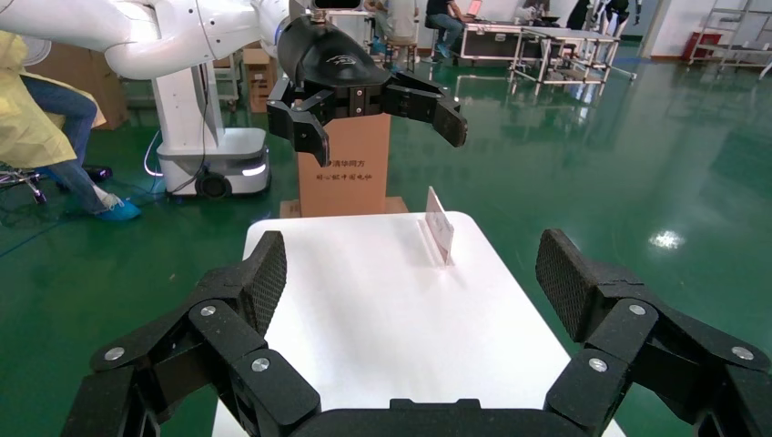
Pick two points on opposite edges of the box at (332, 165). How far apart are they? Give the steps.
Actual span: about 43.5 cm
Edge pixels: (298, 167), (387, 163)
Apparent span = sqrt((387 - 298)^2 + (167 - 163)^2) = 89 px
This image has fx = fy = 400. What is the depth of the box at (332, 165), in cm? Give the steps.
Distance from the camera = focal length * actual span / apparent span = 400 * 43.5 / 89 = 195.5 cm
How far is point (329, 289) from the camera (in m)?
0.81
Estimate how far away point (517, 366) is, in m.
0.65
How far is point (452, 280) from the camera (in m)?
0.83
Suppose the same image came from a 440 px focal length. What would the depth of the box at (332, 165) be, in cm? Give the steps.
Distance from the camera = focal length * actual span / apparent span = 440 * 43.5 / 89 = 215.1 cm
